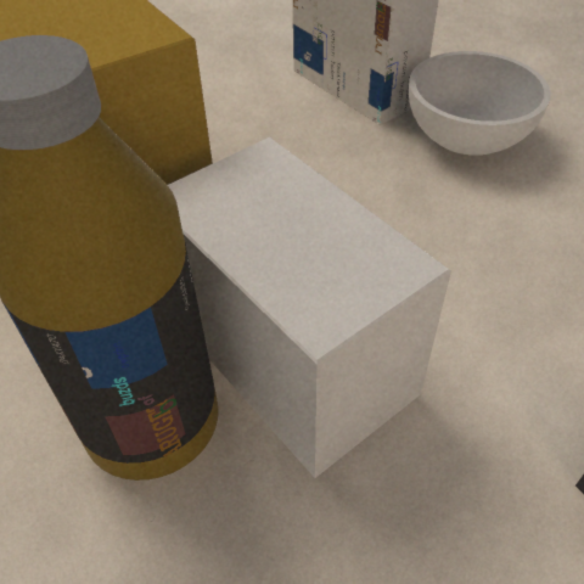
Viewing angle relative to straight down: 42 degrees
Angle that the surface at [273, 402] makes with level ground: 90 degrees
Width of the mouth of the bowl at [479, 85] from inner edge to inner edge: 7.5cm
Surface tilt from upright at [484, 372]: 90 degrees
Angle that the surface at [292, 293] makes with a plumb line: 90 degrees
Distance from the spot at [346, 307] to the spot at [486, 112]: 25.9cm
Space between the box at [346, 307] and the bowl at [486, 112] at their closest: 12.2cm
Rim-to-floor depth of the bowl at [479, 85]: 3.2cm
